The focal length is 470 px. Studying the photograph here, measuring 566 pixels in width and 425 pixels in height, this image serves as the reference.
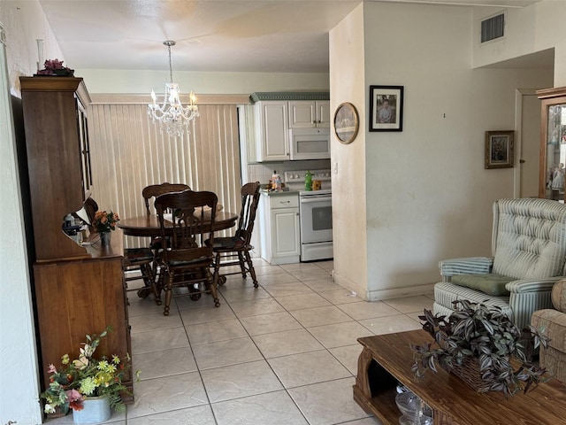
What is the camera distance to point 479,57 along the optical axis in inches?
167

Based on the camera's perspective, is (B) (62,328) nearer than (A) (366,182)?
Yes

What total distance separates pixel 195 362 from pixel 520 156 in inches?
143

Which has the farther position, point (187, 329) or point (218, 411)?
point (187, 329)

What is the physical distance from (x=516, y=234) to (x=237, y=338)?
216cm

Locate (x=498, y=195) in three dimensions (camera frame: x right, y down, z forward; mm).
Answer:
(2091, -167, 4523)

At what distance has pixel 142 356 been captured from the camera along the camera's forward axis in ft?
10.5

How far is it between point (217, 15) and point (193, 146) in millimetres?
2486

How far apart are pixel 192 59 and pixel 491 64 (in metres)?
3.17

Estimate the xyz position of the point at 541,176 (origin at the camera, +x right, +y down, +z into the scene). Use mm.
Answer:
(2006, -278, 3611)

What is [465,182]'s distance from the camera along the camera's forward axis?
4406mm

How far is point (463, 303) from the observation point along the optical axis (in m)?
1.94

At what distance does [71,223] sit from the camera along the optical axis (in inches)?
113

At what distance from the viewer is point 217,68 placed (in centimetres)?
589

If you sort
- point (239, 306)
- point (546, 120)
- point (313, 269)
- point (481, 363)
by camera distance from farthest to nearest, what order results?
point (313, 269)
point (239, 306)
point (546, 120)
point (481, 363)

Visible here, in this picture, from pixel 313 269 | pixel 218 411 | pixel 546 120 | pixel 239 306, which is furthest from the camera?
pixel 313 269

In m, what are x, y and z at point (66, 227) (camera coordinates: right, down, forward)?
(-1.29, 0.09, 2.77)

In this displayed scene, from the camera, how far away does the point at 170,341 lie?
11.4 feet

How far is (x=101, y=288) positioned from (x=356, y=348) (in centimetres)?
172

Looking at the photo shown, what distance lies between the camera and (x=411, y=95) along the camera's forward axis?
13.6ft

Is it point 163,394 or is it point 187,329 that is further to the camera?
point 187,329

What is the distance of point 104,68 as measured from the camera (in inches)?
221

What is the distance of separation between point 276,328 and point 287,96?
134 inches
